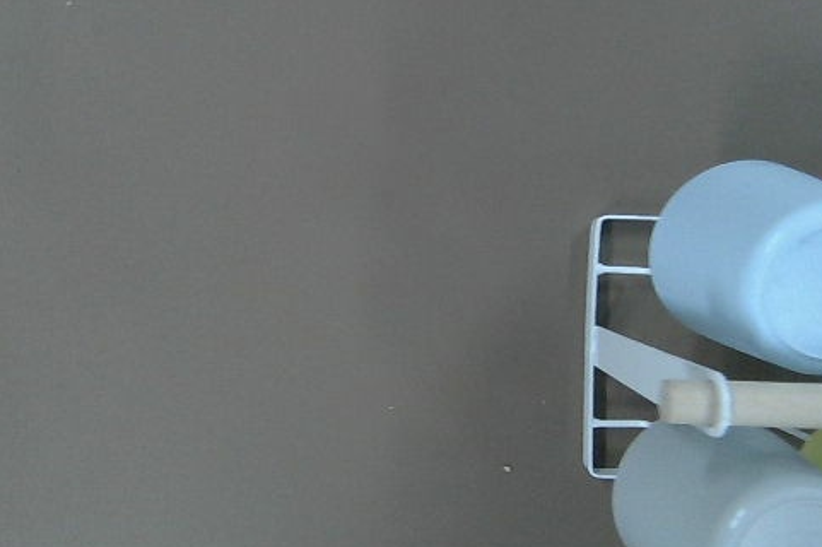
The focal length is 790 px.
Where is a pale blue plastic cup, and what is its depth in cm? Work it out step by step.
Pixel: (783, 267)
Edges: (752, 356), (821, 182)
Apparent size = √((821 - 752)² + (356 - 182)²) = 187 px
Real size ≈ 6.2 cm
Distance from the camera = focal length · real size / apparent size = 790 · 6.2 / 187 = 26.2 cm
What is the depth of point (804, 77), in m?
0.401
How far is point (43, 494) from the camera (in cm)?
42.1
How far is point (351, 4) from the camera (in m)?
0.410
